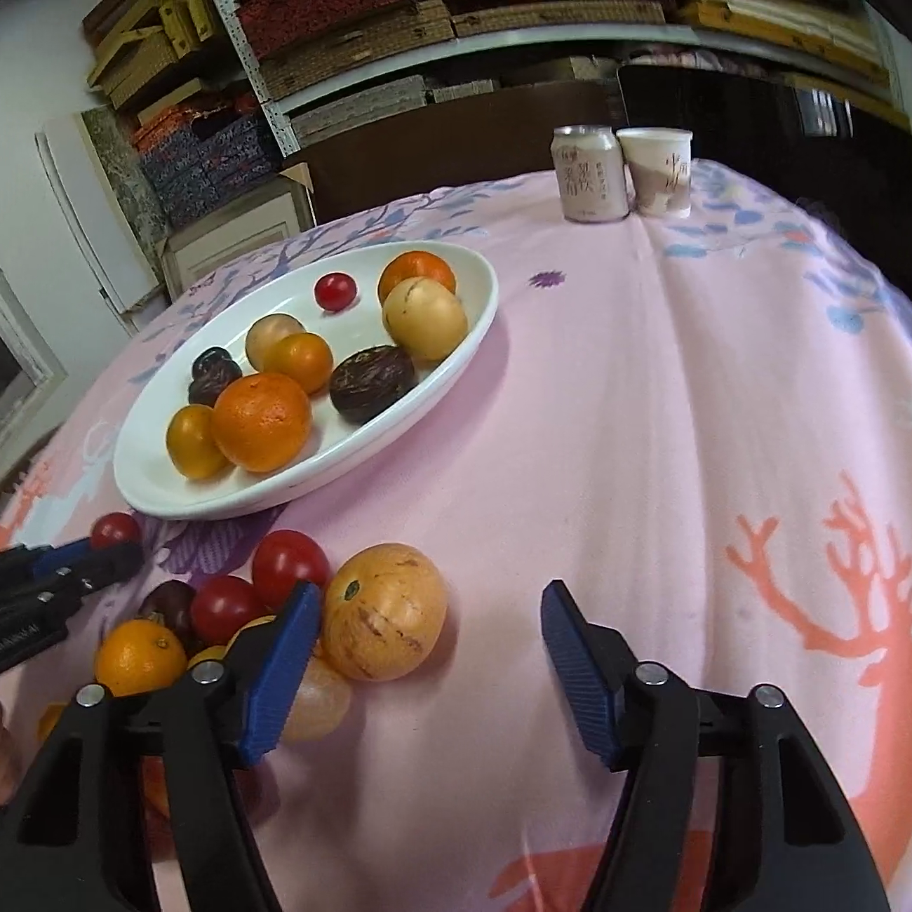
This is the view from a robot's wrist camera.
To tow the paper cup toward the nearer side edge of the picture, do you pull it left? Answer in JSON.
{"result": "no"}
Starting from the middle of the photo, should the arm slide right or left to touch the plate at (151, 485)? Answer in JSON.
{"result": "left"}
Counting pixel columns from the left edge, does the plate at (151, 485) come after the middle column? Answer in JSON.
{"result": "no"}
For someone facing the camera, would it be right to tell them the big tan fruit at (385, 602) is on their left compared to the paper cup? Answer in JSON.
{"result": "no"}
